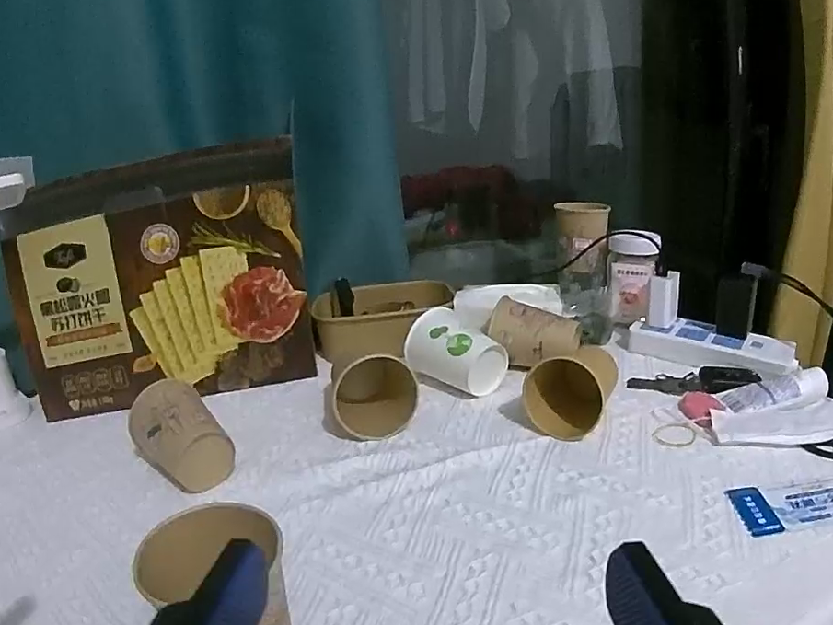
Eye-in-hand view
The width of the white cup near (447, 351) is 6 cm.
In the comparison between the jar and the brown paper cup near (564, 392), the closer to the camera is the brown paper cup.
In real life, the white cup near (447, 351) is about 10 cm long.
